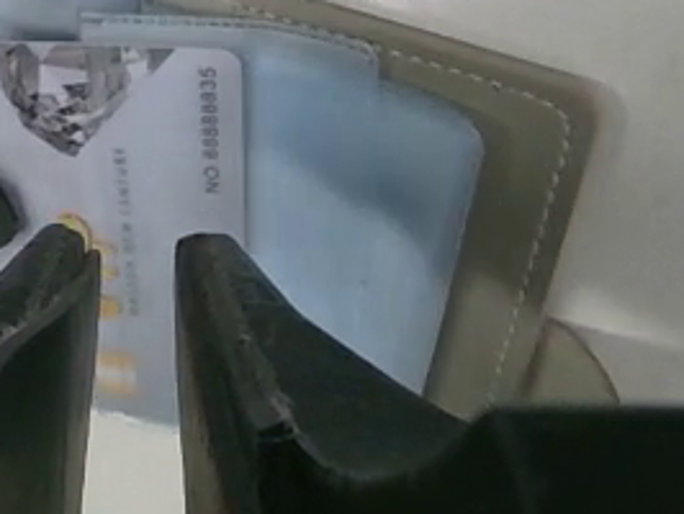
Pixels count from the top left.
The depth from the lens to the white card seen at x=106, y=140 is 172 mm.
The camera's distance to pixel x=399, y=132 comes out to 157 mm.
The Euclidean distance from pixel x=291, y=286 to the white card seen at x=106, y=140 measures 41 mm.
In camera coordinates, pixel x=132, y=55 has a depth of 163 mm.
